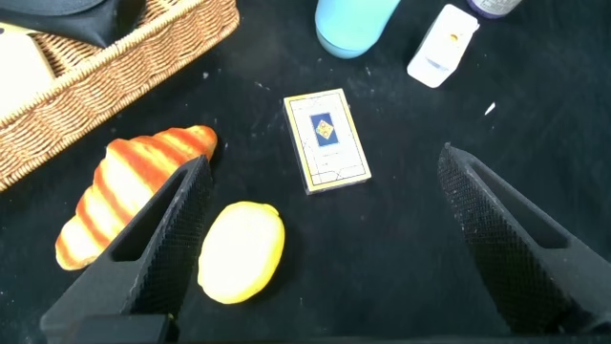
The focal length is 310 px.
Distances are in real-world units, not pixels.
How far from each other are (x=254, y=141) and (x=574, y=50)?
0.44m

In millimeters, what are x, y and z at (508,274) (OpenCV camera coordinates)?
(57, 28, 83)

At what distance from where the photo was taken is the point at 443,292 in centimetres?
28.0

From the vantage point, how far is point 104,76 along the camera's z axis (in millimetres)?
253

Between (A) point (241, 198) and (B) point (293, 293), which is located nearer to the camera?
(B) point (293, 293)

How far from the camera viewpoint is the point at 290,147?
30.7cm

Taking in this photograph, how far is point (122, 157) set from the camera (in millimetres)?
234

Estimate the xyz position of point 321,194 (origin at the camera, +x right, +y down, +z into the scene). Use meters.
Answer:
(0.021, 0.023, 0.295)

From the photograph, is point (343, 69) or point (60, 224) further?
point (343, 69)

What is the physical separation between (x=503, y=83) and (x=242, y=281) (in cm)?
37.4

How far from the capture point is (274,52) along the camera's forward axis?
13.37 inches

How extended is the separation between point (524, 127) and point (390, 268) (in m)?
0.24

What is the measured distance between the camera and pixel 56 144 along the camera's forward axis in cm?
26.8

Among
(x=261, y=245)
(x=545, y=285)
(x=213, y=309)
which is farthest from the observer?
(x=213, y=309)

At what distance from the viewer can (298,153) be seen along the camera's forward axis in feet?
0.96

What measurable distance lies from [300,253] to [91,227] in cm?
16.6

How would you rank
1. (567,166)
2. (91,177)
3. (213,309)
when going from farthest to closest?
(567,166), (91,177), (213,309)

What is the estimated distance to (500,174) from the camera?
32.9 centimetres

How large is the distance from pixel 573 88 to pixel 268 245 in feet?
1.40

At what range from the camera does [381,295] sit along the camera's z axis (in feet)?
0.89

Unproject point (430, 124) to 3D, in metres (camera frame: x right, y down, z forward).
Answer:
(0.143, -0.050, 0.337)

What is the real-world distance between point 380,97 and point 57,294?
346 millimetres

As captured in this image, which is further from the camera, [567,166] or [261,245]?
[567,166]
